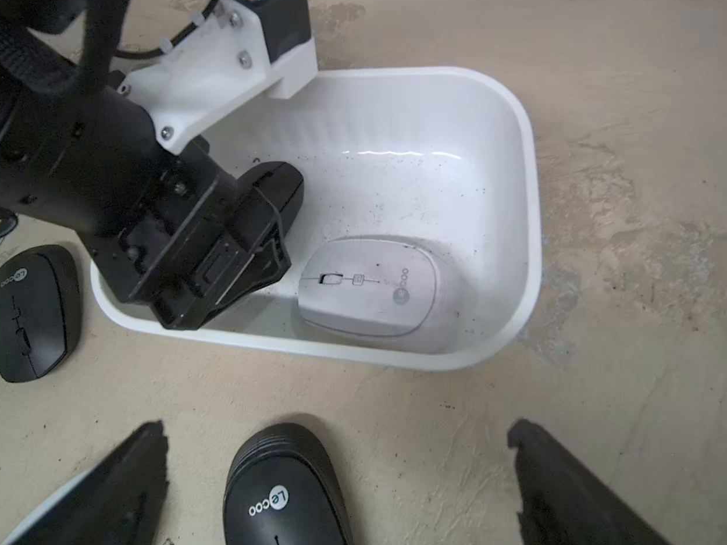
[INFO] jaw tip to the white mouse at (369, 291) distance (inches): 5.2
